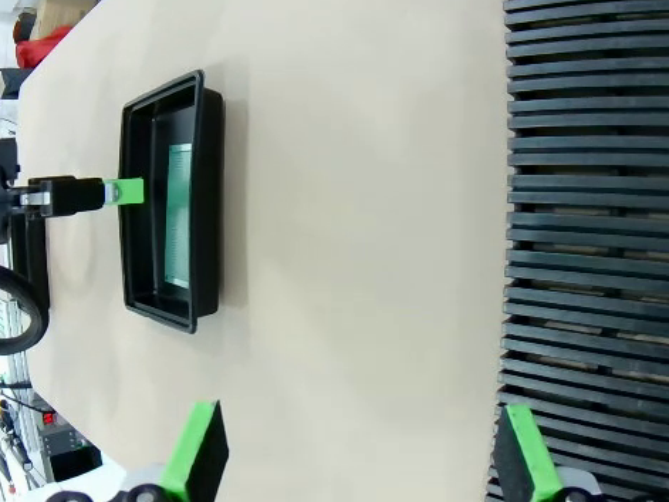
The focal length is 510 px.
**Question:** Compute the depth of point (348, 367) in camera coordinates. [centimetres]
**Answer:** 30.0 cm

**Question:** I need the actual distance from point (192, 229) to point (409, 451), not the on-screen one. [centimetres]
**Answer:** 21.0 cm

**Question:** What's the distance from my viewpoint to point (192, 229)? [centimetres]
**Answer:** 35.3 cm

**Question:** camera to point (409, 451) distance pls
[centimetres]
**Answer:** 27.2 cm

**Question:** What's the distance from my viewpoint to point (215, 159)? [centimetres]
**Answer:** 36.7 cm

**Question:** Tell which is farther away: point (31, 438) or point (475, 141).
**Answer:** Point (31, 438)

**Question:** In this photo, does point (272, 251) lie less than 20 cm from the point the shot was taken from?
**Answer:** No

